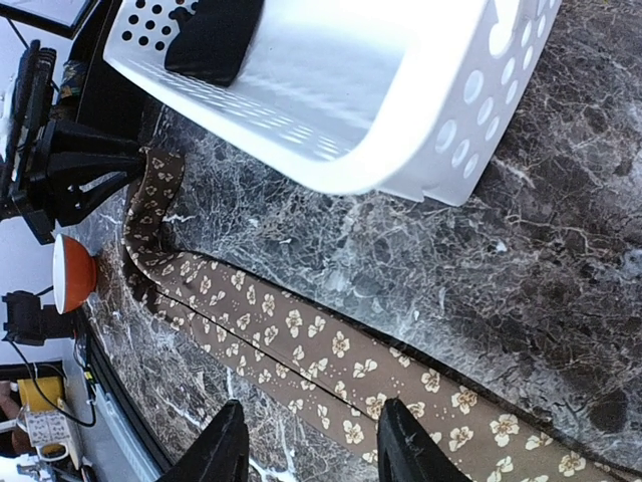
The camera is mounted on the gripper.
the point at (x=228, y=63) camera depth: 8.2 in
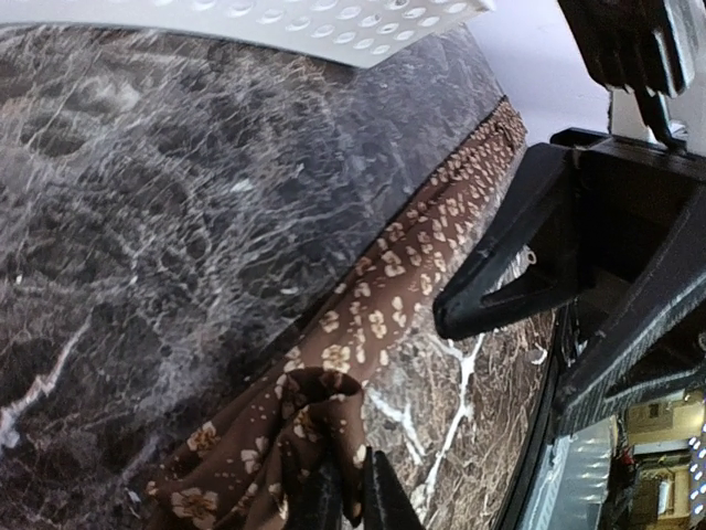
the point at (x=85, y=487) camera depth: 2.7 in
